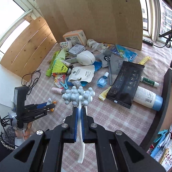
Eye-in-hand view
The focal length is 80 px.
[request] closest to cam between the black pack at (125, 82) and the spot at (69, 84)? Return JSON.
[reply] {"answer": "black pack at (125, 82)"}
[request] Camera distance of the spot at (112, 42)? Use centimetres. Round it. Return JSON.
[reply] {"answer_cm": 32}
[request] How far does the camera sit from the sachet at (50, 100)? Use centimetres. Round it. Return JSON.
[reply] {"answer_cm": 30}
[request] Which is closer: the spot at (15, 63), the spot at (100, 67)? Return JSON.
[reply] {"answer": "spot at (100, 67)"}
